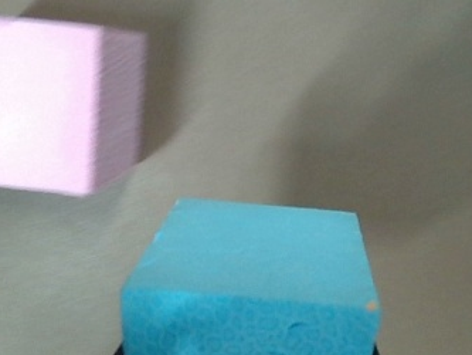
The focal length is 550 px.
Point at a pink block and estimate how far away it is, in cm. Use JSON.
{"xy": [33, 101], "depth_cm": 19.4}
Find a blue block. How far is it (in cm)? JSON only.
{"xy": [250, 300], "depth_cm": 12.3}
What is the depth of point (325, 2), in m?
0.241
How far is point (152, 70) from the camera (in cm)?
24.9
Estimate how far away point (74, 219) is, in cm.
26.2
